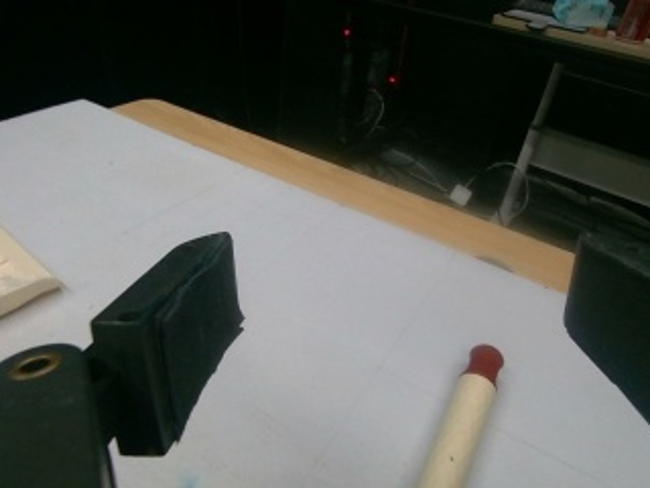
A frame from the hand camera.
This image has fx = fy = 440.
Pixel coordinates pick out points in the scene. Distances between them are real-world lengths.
direct distance pixel column 185, row 434–pixel column 579, row 92: 1.52 m
further back: pixel column 579, row 92 or pixel column 185, row 434: Pixel column 579, row 92
foreground pick, pixel column 374, row 301 vs pixel column 317, row 106: Pixel column 374, row 301
pixel column 557, row 184 distance from lens: 1.69 m
pixel column 374, row 86 range from camera: 1.83 m
